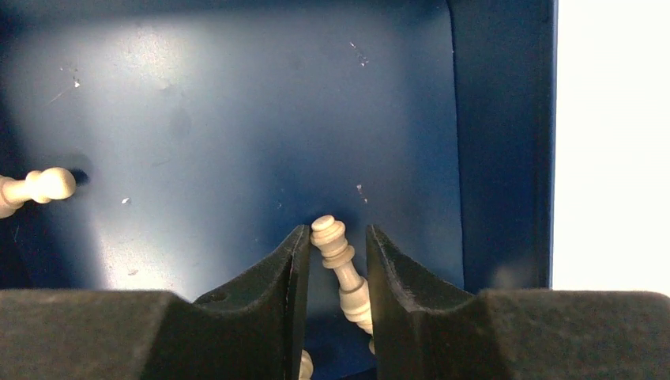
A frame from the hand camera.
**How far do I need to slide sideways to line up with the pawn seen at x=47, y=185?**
The lateral offset of the pawn seen at x=47, y=185 from the gripper fingertips is 9.6 cm to the left.

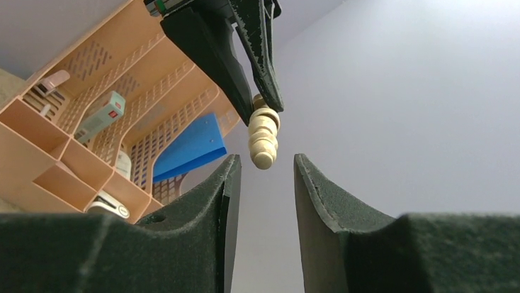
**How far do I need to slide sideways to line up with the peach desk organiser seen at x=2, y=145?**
The lateral offset of the peach desk organiser seen at x=2, y=145 from the gripper fingertips is 31.8 cm to the left.

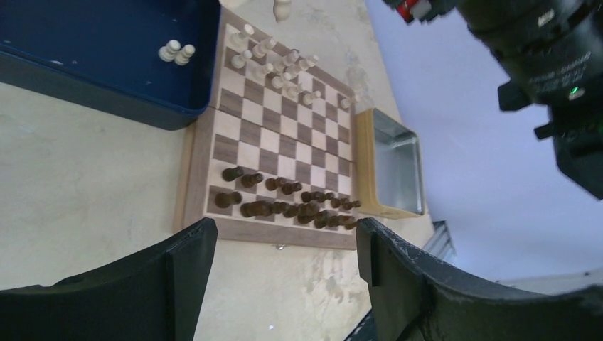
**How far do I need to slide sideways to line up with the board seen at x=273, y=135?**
The lateral offset of the board seen at x=273, y=135 from the gripper fingertips is 3.5 cm to the left.

